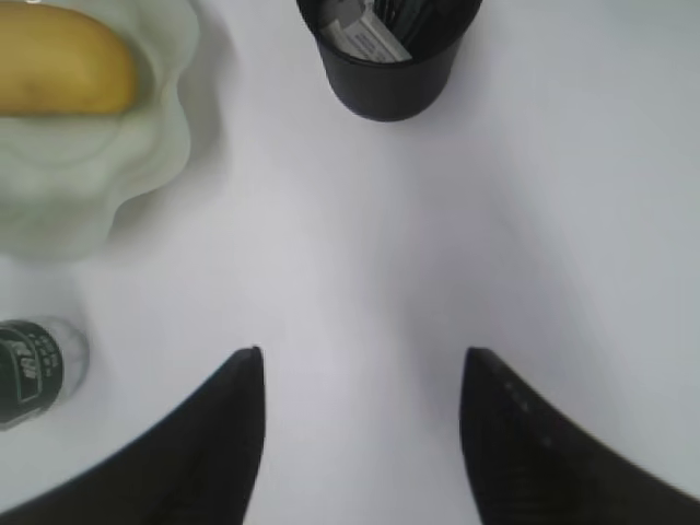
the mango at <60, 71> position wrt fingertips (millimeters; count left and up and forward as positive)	[162, 57, 208]
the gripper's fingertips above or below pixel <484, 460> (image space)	above
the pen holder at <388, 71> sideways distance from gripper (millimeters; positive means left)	-13
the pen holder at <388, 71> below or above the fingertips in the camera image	above
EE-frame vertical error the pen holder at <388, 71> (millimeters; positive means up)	61
